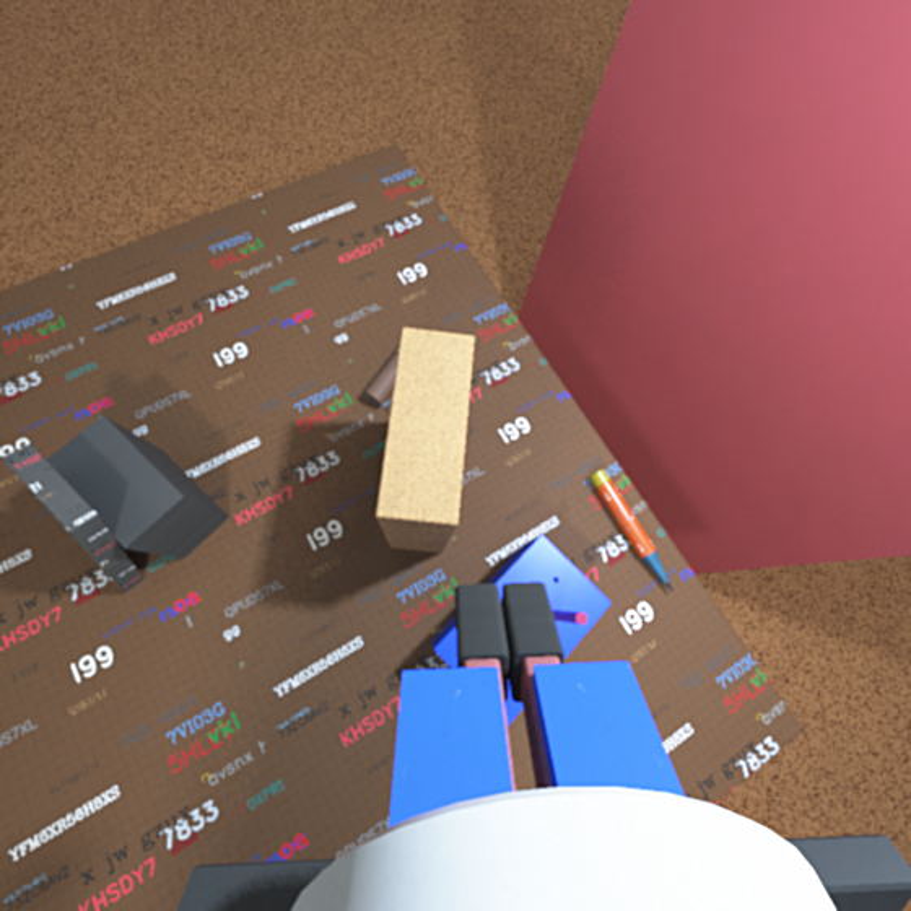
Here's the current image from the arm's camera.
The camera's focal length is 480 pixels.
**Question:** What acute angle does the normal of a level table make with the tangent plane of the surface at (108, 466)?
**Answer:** 90 degrees.

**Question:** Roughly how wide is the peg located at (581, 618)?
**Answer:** 0.8 centimetres.

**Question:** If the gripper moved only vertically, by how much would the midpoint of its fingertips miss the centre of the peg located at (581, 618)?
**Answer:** 8.5 centimetres.

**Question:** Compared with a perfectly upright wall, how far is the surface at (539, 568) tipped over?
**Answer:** 90 degrees.

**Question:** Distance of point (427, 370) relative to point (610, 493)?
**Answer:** 23.8 centimetres.

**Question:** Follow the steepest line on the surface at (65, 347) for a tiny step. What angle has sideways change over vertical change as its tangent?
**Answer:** 90 degrees.

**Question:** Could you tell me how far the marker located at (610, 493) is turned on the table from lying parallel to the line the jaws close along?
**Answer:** 63 degrees.

